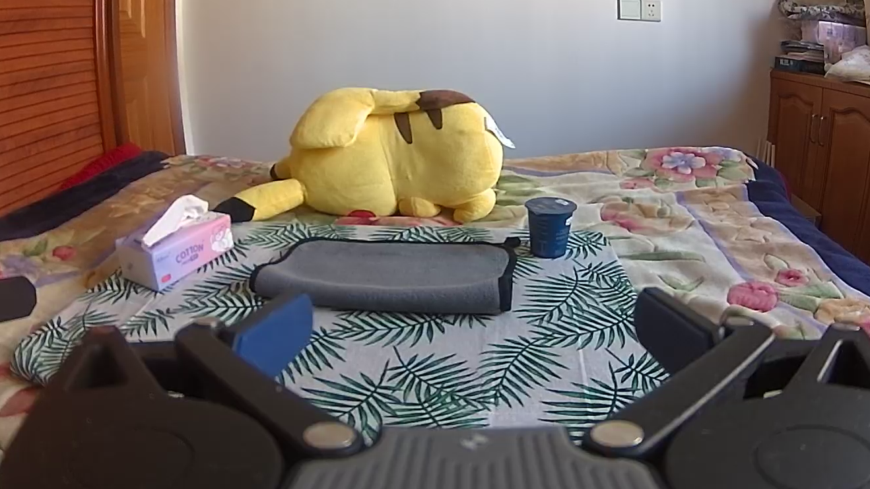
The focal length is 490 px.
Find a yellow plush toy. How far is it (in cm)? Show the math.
Position in the image: (416, 154)
Endpoints: (364, 210), (365, 88)
Span in the image = √((365 - 364)² + (210 - 88)²) = 122 px
True span ≈ 21.3 cm
Distance from the camera = focal length · true span / span in the image = 490 · 21.3 / 122 = 85.5 cm
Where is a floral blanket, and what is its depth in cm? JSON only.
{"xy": [684, 228], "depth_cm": 75.1}
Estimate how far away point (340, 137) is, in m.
0.785
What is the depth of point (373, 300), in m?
0.490
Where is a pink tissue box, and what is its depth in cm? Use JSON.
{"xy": [156, 267], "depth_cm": 48.8}
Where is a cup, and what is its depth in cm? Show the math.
Position in the image: (548, 213)
Endpoints: (548, 258), (551, 197)
Span in the image = √((551 - 548)² + (258 - 197)²) = 61 px
True span ≈ 7.9 cm
Distance from the camera = focal length · true span / span in the image = 490 · 7.9 / 61 = 63.5 cm
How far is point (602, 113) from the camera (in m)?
1.783
